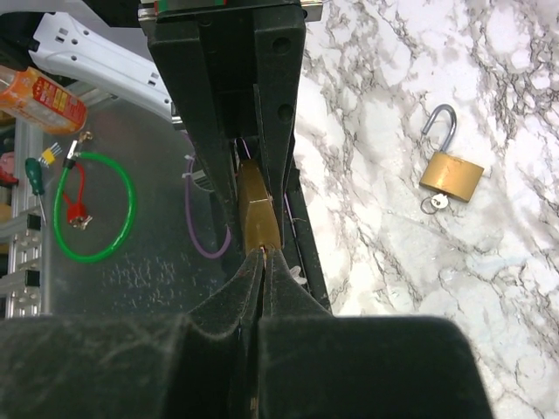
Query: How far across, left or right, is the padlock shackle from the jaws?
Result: 22.4 centimetres right
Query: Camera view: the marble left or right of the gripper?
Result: right
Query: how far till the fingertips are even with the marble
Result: 14.4 centimetres
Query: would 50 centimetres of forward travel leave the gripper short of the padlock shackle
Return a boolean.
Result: false
